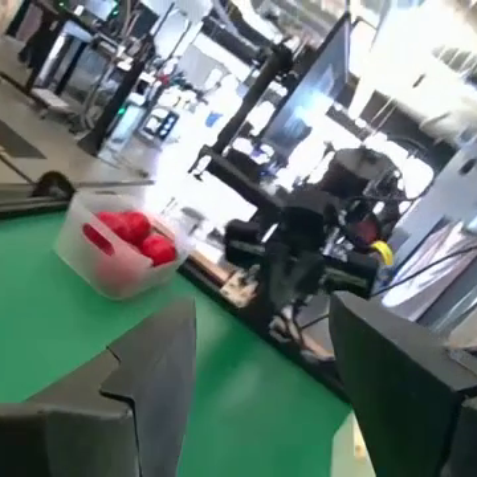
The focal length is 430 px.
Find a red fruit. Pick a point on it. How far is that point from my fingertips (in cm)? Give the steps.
Where the fingertips would meet: pixel (260, 318), depth ~ 11.0 cm
Red fruit: pixel (157, 245), depth ~ 65.2 cm
Ahead = object depth - fingertip depth = 65.2 - 11.0 = 54.2 cm
Right of the fingertips ~ -10.7 cm
Down from the fingertips ~ -1.6 cm
Distance = sqrt(ahead**2 + right**2 + down**2) = sqrt(54.2**2 + (-10.7)**2 + (-1.6)**2) = 55.3 cm
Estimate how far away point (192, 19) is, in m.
4.30
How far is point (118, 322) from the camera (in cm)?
53.8
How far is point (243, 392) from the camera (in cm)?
57.9
